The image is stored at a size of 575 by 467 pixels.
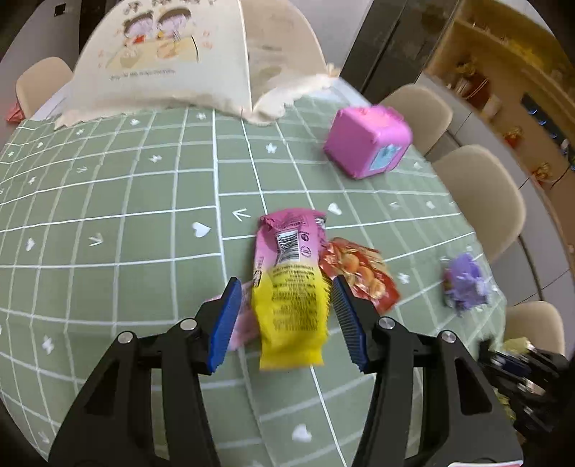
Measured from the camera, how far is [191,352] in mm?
62

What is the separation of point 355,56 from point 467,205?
1533 mm

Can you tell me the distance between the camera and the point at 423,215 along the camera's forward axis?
0.279 m

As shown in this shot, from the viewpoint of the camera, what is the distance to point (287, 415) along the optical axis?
4.41 inches

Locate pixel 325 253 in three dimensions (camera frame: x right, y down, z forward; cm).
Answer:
(2.9, 1.8, 15.7)

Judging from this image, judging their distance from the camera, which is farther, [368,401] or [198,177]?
[198,177]

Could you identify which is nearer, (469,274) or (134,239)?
(134,239)

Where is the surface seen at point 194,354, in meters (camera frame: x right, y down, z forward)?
(-0.032, 0.043, 0.063)

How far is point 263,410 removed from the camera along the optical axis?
111 mm

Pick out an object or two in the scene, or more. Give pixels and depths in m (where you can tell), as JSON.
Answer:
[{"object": "purple toy car", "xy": [465, 285], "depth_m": 0.180}, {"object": "pink toy box", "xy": [366, 143], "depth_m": 0.222}, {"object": "cream mesh food cover", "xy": [173, 60]}, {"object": "pale pink wrapper", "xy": [240, 324]}, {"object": "green checked tablecloth", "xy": [125, 232], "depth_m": 0.150}, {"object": "red snack wrapper", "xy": [359, 276], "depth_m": 0.157}]

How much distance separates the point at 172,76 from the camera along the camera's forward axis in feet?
0.752

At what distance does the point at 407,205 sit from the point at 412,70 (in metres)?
1.271

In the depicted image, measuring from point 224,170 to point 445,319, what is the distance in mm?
298

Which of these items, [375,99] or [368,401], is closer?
[368,401]

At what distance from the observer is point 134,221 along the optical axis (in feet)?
0.516

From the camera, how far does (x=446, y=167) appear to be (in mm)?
617

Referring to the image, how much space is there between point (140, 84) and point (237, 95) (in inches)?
6.13

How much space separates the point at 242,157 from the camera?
234mm
